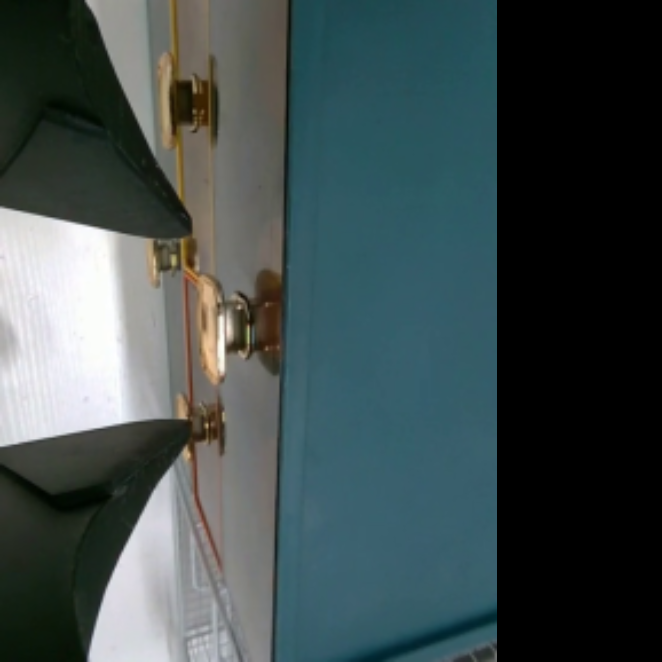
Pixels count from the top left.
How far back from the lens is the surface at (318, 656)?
about 19.1 cm
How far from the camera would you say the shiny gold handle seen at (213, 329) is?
about 16.5 cm
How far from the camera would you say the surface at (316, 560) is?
about 17.5 cm
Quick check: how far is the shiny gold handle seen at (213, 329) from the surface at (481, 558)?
about 15.9 cm
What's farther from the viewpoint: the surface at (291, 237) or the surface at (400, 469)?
the surface at (400, 469)
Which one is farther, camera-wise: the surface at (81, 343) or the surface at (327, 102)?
the surface at (81, 343)
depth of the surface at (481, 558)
about 20.8 cm
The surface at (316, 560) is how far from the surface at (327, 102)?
about 15.4 cm
